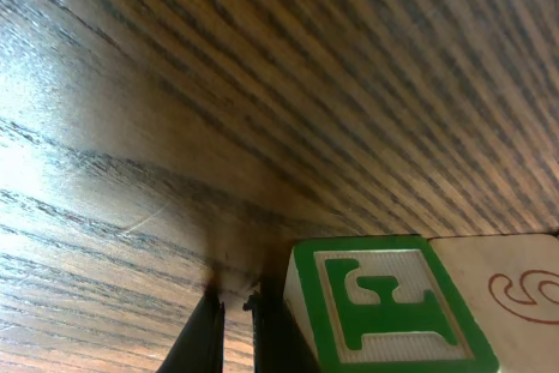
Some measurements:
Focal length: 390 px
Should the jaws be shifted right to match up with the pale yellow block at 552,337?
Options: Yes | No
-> Yes
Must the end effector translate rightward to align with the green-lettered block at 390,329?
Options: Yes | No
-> Yes
